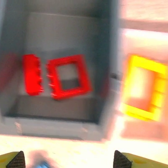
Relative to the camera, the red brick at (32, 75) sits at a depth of 0.26 meters.
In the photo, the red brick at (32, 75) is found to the left of the gripper.
